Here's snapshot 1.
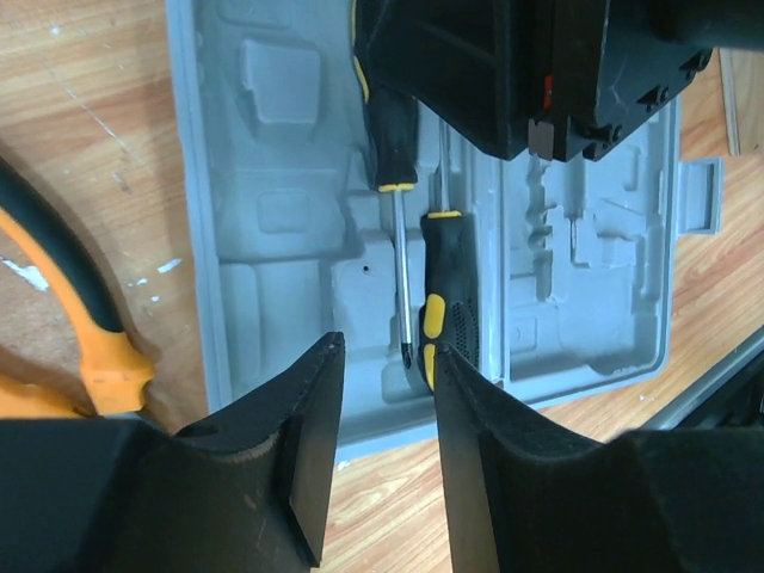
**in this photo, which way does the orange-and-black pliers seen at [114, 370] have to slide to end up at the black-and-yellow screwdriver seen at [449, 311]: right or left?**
right

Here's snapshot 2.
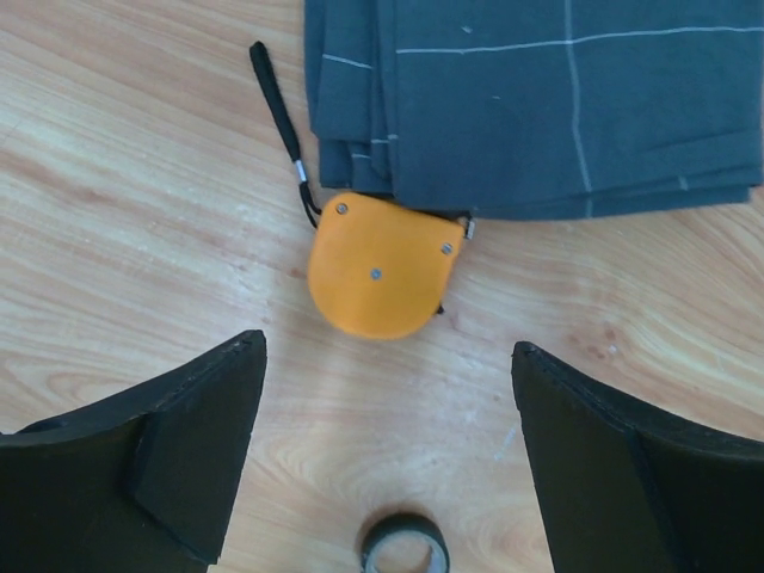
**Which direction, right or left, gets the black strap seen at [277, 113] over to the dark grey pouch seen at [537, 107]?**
right

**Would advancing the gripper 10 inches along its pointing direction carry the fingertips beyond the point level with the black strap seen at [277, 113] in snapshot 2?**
Yes

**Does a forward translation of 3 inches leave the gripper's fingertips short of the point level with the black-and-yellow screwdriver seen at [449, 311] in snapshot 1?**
No

